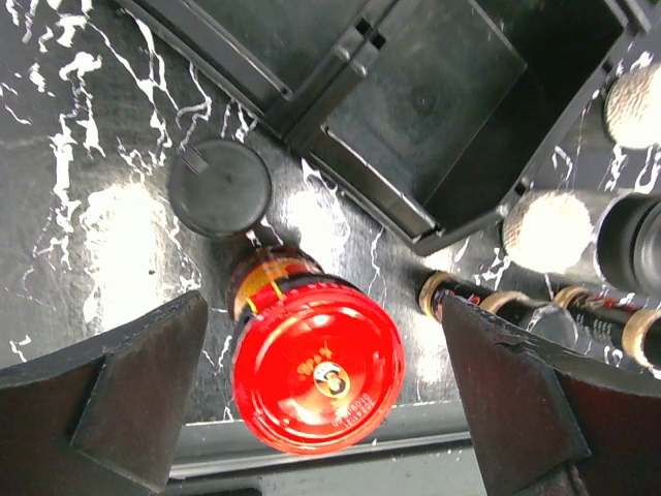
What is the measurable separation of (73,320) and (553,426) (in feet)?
0.862

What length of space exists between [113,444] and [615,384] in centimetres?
9.8

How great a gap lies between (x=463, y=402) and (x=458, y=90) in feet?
0.771

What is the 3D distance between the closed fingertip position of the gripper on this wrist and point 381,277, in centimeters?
15.2

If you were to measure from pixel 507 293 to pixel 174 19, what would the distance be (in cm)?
23.6

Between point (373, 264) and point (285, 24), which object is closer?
point (285, 24)

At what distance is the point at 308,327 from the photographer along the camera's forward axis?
0.464 ft

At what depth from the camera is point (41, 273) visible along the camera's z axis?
0.778ft

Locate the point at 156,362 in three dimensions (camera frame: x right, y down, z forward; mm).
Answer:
(-46, 29, 104)

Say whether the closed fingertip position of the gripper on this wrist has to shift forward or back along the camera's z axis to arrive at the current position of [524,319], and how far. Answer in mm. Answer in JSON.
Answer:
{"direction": "forward", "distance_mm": 60}

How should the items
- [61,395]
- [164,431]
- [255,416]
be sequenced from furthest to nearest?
[255,416], [164,431], [61,395]

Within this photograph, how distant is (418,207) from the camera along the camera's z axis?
249 millimetres

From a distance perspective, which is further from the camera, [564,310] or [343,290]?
[564,310]

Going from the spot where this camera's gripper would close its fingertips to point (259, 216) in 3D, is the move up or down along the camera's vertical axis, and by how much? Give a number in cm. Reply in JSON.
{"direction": "up", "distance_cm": 3.4}

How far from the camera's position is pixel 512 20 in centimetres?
27.5

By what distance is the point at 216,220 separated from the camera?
15.7cm

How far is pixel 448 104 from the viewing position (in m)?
0.288

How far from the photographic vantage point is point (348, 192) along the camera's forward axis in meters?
0.251

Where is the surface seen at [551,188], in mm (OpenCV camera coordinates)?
(178, -51, 325)

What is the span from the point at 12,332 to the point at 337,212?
0.212 meters

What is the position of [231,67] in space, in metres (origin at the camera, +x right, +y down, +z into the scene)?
(-0.053, -0.098, 0.213)

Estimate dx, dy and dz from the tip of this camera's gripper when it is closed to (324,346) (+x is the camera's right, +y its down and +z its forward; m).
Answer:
(-0.001, 0.015, -0.005)

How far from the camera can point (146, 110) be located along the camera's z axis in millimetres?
239

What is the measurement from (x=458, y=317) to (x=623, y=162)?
310 millimetres

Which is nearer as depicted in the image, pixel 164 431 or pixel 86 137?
pixel 164 431

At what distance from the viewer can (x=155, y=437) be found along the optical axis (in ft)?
0.344

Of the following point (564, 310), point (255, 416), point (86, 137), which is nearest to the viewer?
point (255, 416)
